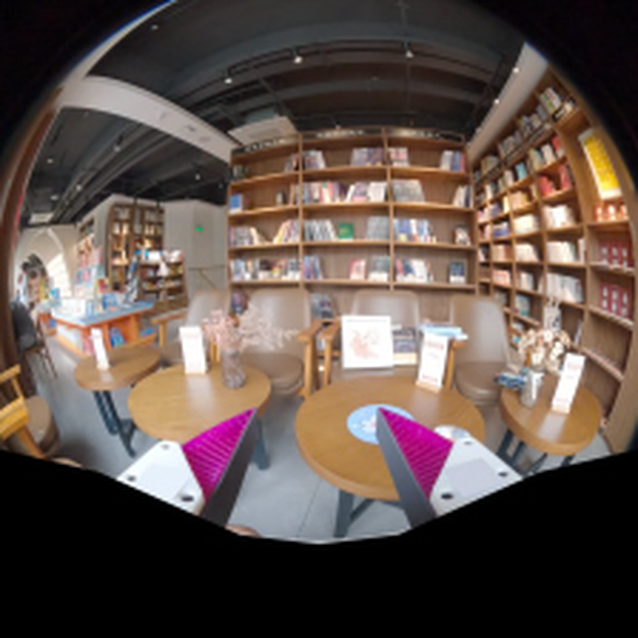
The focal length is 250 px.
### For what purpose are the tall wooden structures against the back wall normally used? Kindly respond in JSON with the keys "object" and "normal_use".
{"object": "bookshelves", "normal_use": "storing and displaying books"}

### Estimate the real-world distance between the surface at (485, 203) and the surface at (163, 457). Report lengths in centimeters.
Estimated: 463.9 cm.

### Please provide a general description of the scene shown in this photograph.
The photograph shows an indoor space resembling a bookshop or reading café, with tall wooden shelves of books along the walls. Cushioned chairs and round wooden tables bearing dried flowers and small upright cards stand in front of the shelves. Two gripper fingers with magenta inner surfaces extend into the foreground.

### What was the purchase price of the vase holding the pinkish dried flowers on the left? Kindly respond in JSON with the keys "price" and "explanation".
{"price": null, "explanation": "The purchase price of the vase cannot be determined from the photograph."}

